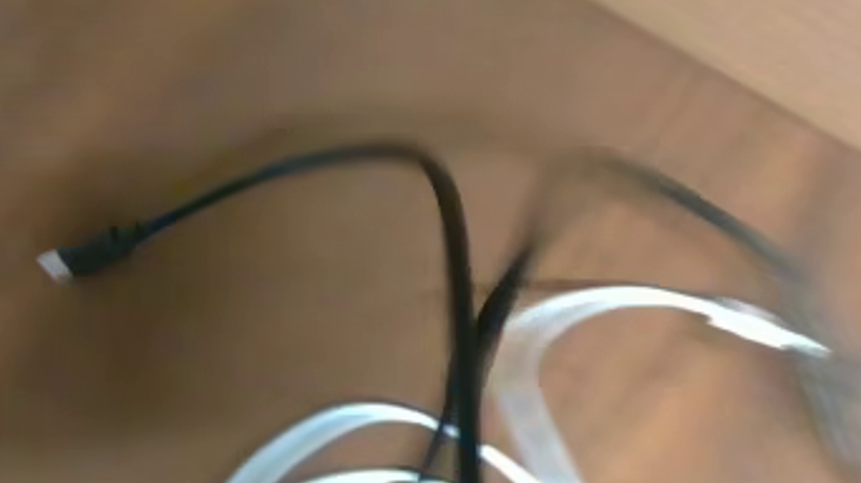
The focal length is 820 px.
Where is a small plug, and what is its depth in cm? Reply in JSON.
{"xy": [74, 260], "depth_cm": 24.5}
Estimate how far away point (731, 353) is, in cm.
25.2
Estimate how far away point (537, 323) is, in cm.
25.0
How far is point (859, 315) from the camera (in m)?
0.258
